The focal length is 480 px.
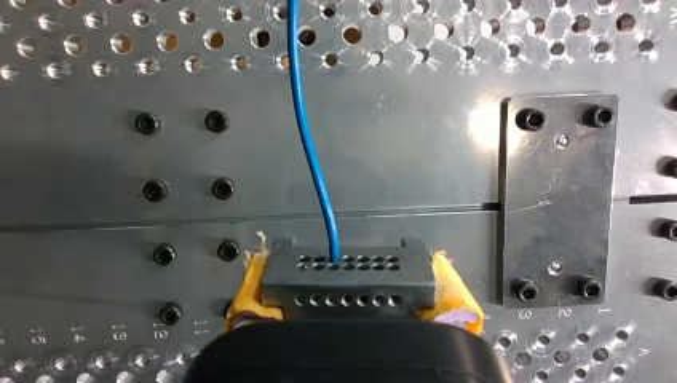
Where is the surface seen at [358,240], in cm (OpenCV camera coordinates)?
(0.9, 1.7, 23.0)

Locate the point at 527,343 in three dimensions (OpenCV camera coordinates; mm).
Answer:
(94, 70, 243)

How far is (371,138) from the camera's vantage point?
22.0cm

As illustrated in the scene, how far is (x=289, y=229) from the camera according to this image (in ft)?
0.75

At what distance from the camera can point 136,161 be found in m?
0.22

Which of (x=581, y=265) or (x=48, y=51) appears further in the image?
(x=581, y=265)

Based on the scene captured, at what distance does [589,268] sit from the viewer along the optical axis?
0.23 meters

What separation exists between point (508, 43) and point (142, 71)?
0.16 m

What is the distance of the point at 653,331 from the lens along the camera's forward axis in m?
0.24

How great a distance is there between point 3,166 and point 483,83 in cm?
22.0

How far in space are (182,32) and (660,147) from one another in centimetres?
22.2

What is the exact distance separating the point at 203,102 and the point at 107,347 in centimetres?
12.9

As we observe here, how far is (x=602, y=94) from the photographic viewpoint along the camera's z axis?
0.21 m

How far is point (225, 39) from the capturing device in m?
0.21

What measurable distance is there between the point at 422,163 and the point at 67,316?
0.609ft

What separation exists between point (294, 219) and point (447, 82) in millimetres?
94

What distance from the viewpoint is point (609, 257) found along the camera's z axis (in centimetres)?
23.4

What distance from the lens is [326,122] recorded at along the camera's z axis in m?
0.22

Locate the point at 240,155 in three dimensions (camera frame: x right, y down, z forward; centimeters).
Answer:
(-4.6, -2.3, 22.0)
